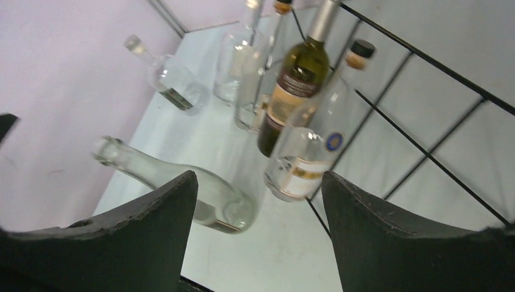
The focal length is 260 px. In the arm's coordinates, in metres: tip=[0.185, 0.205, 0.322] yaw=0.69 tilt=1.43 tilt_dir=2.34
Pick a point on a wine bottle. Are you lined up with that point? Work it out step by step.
Wine bottle: pixel (226, 206)
Where the gripper would land if lowered straight down: (355, 251)
Error right in the picture ~ -0.184 m
Error up in the picture ~ 0.073 m
Picture right, in the arm's axes = (cos(yaw), sin(yaw)) = (cos(0.69), sin(0.69)) = (0.771, 0.637)
Picture up, in the arm's axes = (-sin(yaw), cos(yaw)) = (-0.637, 0.771)
Move = error right * picture right + error up * picture up = -0.184 * (0.771, 0.637) + 0.073 * (-0.637, 0.771) = (-0.188, -0.061) m
Target = tip + move = (0.185, 0.205) + (-0.188, -0.061) = (-0.003, 0.144) m
Distance to move = sqrt((-0.188)**2 + (-0.061)**2) = 0.198 m
Lined up (within 0.02 m)? 0.198 >= 0.02, so no
